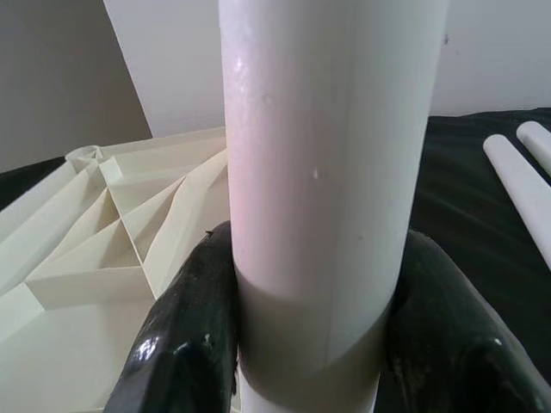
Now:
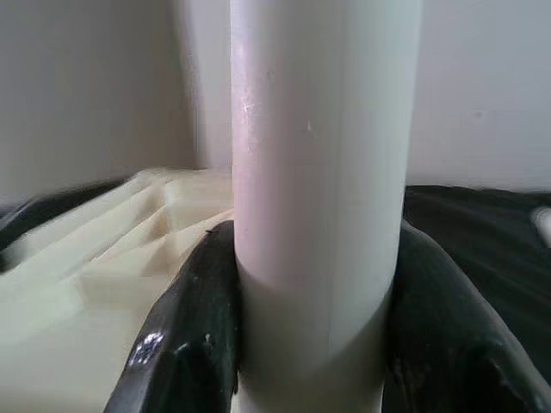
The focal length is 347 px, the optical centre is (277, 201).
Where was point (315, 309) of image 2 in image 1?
moved
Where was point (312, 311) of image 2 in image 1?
moved
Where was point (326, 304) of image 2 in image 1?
moved
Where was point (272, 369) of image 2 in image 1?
on the gripper
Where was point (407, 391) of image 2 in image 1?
on the gripper
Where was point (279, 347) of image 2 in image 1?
on the gripper
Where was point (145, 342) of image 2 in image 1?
on the gripper
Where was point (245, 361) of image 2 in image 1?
on the gripper
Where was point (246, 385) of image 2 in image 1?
on the gripper
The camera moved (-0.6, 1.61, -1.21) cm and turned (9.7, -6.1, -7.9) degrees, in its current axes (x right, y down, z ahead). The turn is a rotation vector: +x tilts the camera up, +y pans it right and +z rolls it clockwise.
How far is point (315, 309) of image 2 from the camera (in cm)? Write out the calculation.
Match in image 1: it moved, so can't triangulate
Depth by eye ~ 6.1 cm
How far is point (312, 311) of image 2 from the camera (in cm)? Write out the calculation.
Match in image 1: it moved, so can't triangulate
Depth by eye ~ 6.1 cm
